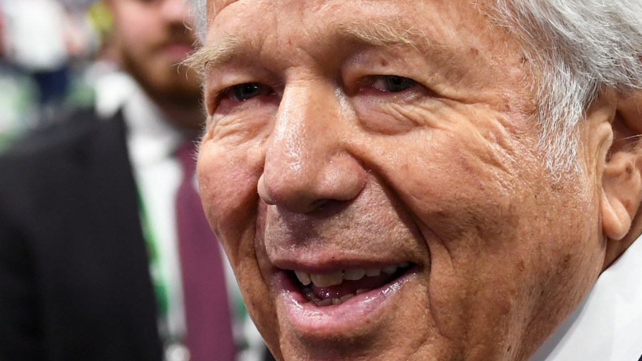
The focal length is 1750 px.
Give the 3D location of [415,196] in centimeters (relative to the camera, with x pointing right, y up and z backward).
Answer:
(8, -1, -148)

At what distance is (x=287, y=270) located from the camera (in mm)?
1600

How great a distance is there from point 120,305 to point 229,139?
59.9 inches

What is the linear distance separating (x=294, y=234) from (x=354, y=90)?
0.45ft

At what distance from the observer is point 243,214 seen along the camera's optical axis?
5.32 ft

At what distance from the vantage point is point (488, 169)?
4.86 feet

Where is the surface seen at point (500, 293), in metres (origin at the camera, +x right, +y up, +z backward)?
(0.15, -0.10, -1.49)

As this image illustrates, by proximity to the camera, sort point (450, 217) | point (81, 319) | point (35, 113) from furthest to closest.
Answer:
point (35, 113) > point (81, 319) > point (450, 217)

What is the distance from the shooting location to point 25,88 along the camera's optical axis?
3237cm

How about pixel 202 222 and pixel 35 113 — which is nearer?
pixel 202 222

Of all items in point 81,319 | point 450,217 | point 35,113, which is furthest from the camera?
point 35,113

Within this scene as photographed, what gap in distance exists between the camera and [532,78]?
1509mm

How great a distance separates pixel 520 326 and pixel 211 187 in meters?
0.33

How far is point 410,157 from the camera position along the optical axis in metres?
1.48

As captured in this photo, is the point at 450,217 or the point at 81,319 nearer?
the point at 450,217

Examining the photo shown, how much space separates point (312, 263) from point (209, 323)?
1601 mm

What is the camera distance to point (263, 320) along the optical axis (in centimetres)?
167

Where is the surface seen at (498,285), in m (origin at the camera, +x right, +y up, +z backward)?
(0.15, -0.09, -1.49)

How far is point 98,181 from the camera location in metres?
3.19

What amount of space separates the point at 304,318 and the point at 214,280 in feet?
5.18

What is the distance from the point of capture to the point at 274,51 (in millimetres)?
1541

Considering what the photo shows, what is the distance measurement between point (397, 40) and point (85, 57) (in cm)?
3364

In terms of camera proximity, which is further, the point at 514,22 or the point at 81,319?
the point at 81,319
